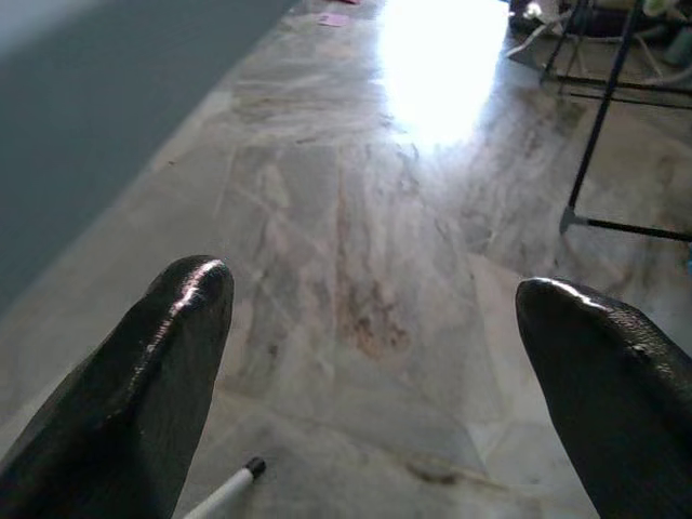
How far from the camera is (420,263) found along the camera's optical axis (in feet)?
3.374

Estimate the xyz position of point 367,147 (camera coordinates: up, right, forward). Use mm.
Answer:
(342, 52, 1336)

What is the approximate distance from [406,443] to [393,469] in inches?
1.96

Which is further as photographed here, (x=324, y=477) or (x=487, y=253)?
(x=487, y=253)

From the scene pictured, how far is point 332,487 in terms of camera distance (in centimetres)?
71.6

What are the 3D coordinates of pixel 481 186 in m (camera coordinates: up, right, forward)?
(0.205, 0.368, 1.225)

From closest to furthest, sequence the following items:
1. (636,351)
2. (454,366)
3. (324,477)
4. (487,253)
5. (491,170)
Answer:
1. (636,351)
2. (324,477)
3. (454,366)
4. (487,253)
5. (491,170)

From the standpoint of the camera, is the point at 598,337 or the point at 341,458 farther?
the point at 341,458

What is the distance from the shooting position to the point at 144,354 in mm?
61

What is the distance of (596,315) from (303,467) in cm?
74.9

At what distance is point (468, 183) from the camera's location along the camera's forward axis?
123.5 centimetres

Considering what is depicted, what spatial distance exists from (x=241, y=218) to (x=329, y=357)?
45.3 cm

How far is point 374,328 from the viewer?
0.909 m

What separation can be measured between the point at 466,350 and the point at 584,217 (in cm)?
49.6

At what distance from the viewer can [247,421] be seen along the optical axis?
78.4 cm

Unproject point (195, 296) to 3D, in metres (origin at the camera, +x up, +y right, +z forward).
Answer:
(-0.007, -0.027, 0.077)

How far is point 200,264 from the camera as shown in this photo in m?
0.088

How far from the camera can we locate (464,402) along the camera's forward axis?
81.2 centimetres

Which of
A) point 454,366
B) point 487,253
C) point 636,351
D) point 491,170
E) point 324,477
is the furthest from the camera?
point 491,170

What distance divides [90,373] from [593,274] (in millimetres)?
1131

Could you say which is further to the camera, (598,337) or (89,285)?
(89,285)

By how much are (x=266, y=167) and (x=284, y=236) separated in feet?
0.960

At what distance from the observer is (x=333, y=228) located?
1.097m
